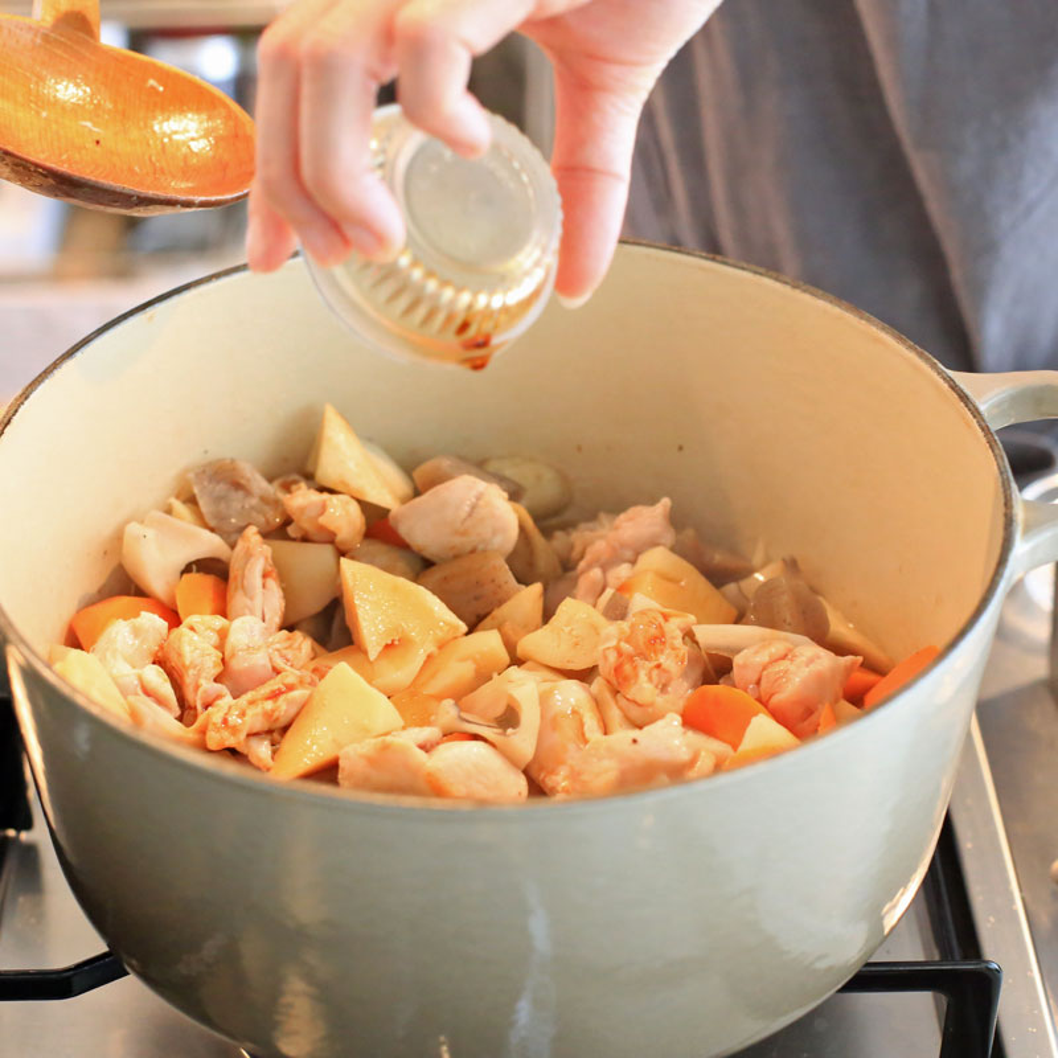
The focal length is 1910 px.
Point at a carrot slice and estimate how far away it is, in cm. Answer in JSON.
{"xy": [113, 612], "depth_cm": 49.0}
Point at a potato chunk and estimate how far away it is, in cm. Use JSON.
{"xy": [393, 610], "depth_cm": 49.5}
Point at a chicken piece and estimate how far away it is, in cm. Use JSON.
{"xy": [643, 759], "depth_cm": 42.4}
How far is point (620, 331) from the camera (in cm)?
53.8
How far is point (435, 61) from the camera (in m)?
0.35
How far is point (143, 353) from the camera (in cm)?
49.7
